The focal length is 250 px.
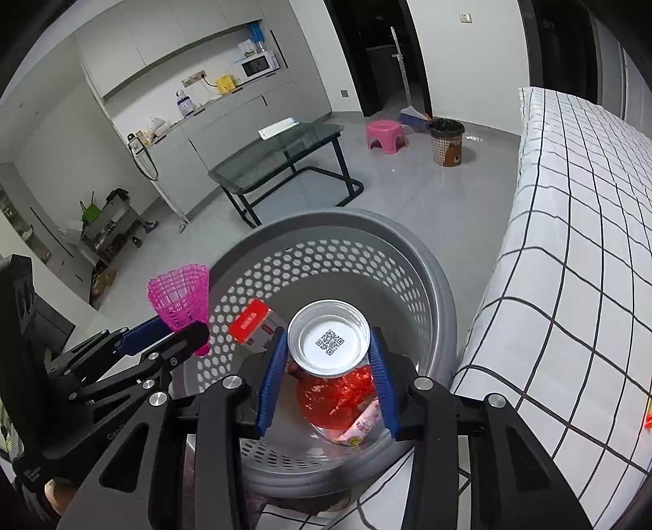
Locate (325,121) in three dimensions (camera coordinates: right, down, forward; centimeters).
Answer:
(-1.6, -178.0, 247.0)

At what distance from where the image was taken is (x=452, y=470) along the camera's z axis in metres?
0.039

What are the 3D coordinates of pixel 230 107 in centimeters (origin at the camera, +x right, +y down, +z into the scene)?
(-87.3, -154.4, 176.7)

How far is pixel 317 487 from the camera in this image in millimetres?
106

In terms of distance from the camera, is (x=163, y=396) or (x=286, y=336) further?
(x=286, y=336)

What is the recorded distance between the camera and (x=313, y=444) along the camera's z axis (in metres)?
0.301

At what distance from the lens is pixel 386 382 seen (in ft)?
0.258

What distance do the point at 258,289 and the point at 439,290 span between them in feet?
0.731

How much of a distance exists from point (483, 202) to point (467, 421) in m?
1.435

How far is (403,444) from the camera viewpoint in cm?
10.9

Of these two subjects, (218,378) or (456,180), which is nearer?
(218,378)

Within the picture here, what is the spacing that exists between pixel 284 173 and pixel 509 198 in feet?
5.440

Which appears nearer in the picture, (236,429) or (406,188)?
(236,429)

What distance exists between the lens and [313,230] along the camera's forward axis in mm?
273

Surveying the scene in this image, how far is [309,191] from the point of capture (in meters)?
1.647

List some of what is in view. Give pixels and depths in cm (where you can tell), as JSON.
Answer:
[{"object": "pink printed packet", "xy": [361, 427], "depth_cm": 30.9}, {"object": "crumpled red foil wrapper", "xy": [336, 391], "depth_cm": 31.3}, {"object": "checked white bed cover", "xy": [570, 244]}, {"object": "round grey perforated plastic basket", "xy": [408, 244], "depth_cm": 19.1}, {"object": "QR code", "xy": [329, 337], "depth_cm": 12.6}]

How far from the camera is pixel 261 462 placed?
156 mm

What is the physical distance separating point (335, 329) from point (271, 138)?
1.626 m
